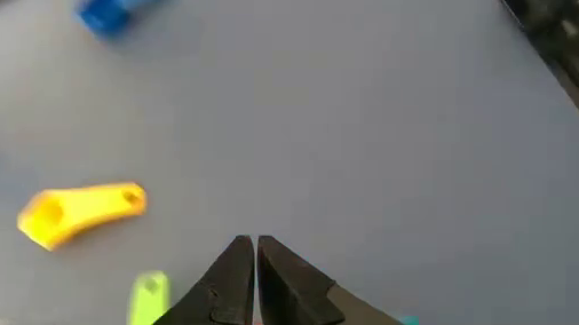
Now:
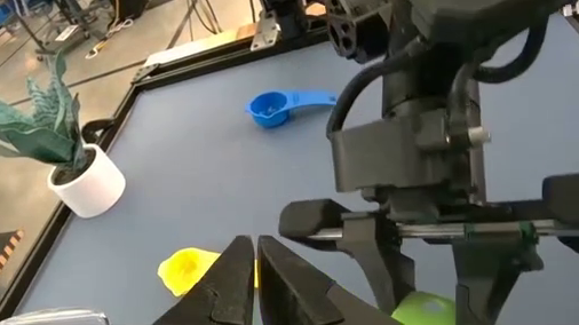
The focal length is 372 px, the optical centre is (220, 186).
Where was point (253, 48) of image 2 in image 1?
out of view
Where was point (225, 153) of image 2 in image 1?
[70, 77]
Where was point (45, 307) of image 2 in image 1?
out of view
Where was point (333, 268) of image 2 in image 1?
[196, 173]
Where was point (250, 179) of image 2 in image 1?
[100, 99]
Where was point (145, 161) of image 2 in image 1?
out of view
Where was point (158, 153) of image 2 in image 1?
out of view
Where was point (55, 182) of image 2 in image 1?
out of view
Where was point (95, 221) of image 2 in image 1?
out of view
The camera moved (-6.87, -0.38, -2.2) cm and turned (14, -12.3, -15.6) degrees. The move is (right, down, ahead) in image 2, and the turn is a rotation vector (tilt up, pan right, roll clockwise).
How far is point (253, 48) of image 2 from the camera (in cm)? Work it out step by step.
Same point in image 1: out of view, so can't triangulate
Depth ≈ 74.8 cm
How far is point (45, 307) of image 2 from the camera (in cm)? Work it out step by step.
Same point in image 1: out of view, so can't triangulate
Depth ≈ 50.1 cm
